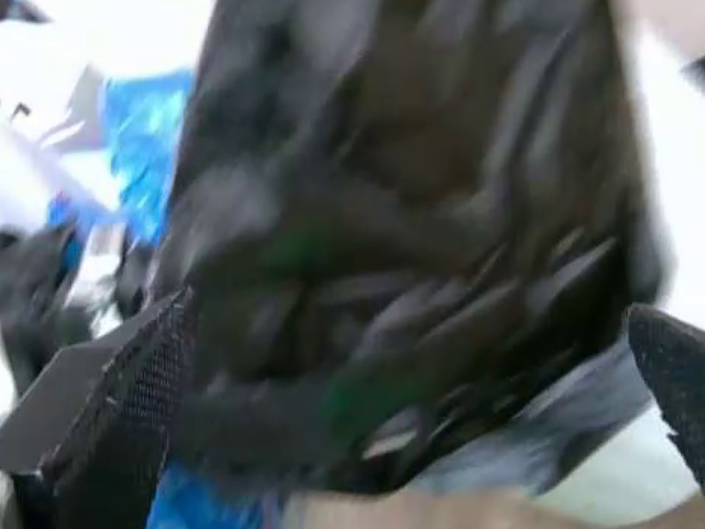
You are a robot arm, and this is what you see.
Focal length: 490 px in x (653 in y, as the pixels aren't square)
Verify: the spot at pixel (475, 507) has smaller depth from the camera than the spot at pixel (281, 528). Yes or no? Yes
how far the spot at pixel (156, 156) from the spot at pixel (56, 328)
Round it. 44 cm
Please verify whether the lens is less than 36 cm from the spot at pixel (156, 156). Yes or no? No
